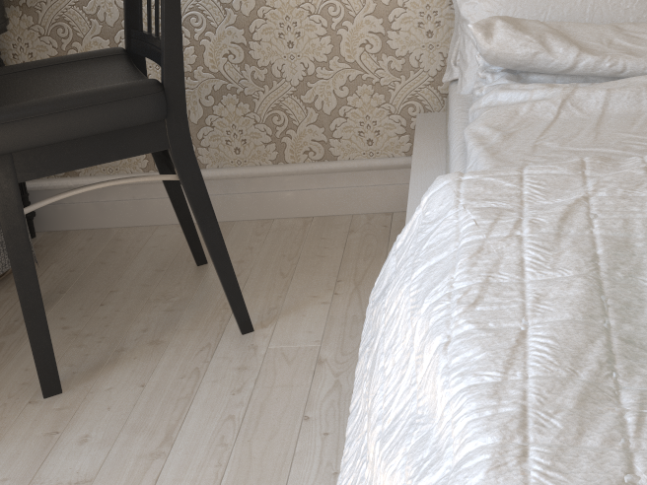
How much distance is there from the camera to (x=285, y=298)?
206cm

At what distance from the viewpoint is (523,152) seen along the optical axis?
1394 mm

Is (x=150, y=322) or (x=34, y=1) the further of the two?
(x=34, y=1)

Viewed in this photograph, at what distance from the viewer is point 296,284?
2118 mm

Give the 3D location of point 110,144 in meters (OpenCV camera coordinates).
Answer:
(-0.40, -0.19, 1.67)

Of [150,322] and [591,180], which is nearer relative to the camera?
[591,180]

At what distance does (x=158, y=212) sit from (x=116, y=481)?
1.07 m

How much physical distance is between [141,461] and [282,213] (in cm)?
100

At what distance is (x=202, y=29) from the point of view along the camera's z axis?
228cm

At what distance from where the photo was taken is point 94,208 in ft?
8.34

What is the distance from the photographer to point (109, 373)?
1874 millimetres

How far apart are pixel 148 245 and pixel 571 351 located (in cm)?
175

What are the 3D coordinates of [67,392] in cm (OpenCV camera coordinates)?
(-50, 29, 183)

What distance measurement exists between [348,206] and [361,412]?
132cm

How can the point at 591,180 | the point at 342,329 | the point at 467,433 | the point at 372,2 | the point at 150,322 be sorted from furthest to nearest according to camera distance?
the point at 372,2, the point at 150,322, the point at 342,329, the point at 591,180, the point at 467,433

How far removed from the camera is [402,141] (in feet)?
7.70

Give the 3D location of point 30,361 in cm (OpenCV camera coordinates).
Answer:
(-62, 25, 196)

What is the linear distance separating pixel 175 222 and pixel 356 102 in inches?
25.0

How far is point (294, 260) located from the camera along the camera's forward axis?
2.23m

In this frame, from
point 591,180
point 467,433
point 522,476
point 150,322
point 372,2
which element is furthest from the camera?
point 372,2

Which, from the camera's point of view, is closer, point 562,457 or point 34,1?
point 562,457

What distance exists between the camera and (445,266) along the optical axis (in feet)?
3.33

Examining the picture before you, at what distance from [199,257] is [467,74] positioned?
2.76 feet
